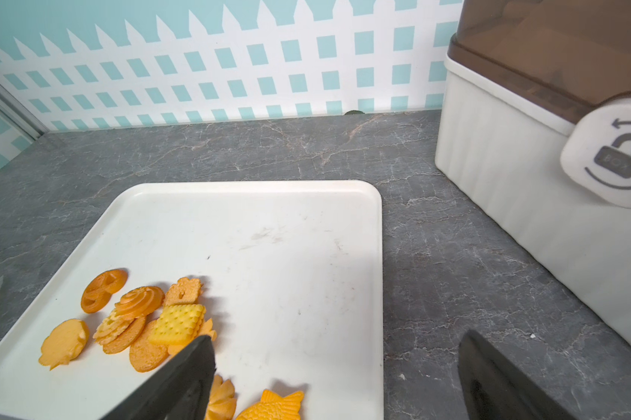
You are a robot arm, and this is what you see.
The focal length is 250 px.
<question>What's the spacing between the jaw tips and the fish-shaped cookie located at (266,417) (millimetres)? Digits only.</question>
<answer>140</answer>
